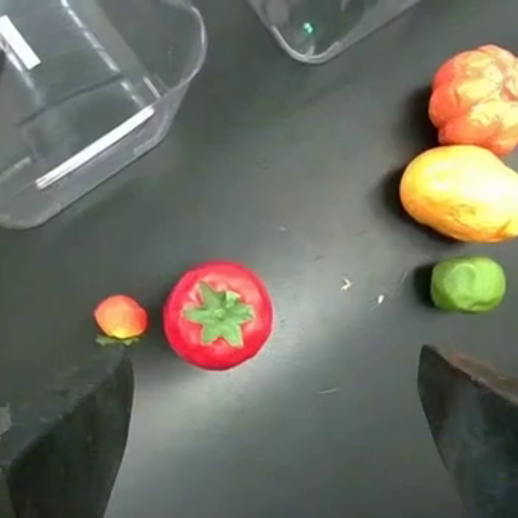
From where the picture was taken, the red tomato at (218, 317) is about 29 centimetres away.
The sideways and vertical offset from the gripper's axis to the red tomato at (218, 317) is 2 centimetres to the left and 7 centimetres down.
